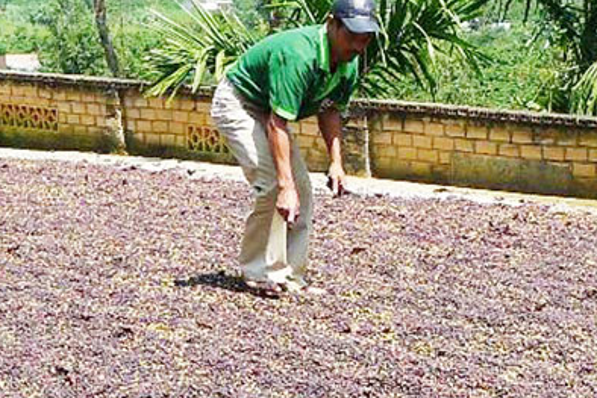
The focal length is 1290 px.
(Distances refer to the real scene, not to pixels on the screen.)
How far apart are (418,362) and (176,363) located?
1.04m

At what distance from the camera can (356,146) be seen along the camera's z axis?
9935mm

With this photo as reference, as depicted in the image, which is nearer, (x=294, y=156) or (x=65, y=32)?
(x=294, y=156)

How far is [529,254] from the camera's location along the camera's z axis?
288 inches

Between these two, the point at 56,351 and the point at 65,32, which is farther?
the point at 65,32

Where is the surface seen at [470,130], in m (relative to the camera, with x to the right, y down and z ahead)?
(1.26, -0.50, 9.44)

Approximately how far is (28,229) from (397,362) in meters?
3.59

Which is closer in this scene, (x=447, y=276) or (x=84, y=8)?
(x=447, y=276)

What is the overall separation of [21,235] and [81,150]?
11.3 ft

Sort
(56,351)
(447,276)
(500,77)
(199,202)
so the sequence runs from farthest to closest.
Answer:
(500,77) > (199,202) > (447,276) > (56,351)

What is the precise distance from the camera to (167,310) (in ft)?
20.8

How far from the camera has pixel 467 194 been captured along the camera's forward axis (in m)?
9.25

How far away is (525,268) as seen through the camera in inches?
276

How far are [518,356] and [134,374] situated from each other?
1.65 m

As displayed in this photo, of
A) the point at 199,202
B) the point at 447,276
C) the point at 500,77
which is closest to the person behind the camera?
the point at 447,276

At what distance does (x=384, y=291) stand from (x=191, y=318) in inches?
41.6

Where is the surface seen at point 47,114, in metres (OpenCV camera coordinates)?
(-2.26, -0.77, 11.67)

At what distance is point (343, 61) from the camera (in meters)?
5.94

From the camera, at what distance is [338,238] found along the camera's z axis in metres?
7.85

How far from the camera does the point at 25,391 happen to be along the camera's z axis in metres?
5.27

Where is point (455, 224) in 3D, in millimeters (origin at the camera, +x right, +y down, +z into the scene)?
(993, 163, 8131)

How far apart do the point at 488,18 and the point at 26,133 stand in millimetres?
4406

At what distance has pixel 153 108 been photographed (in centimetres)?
1102
